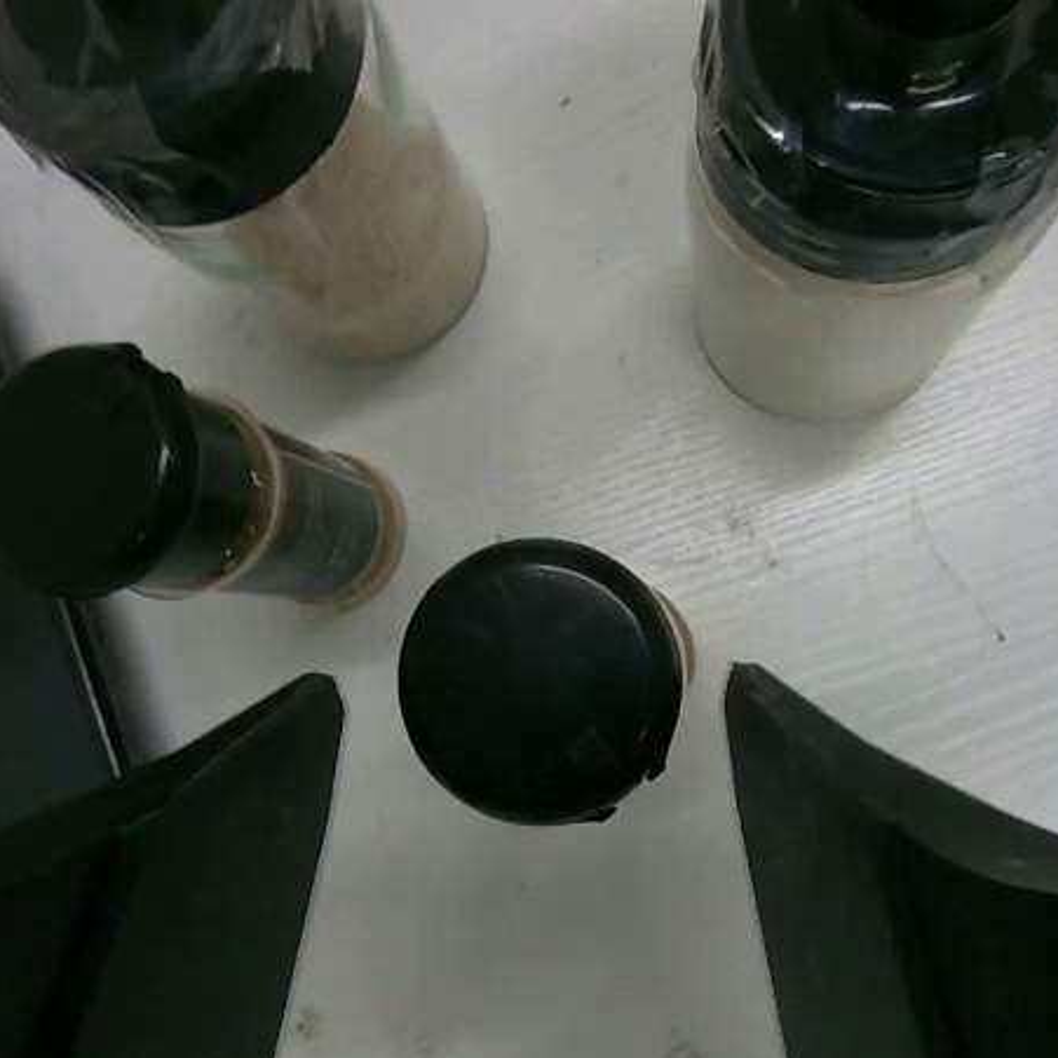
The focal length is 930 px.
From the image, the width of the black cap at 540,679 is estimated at 4 centimeters.
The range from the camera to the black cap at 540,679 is 12 centimeters.
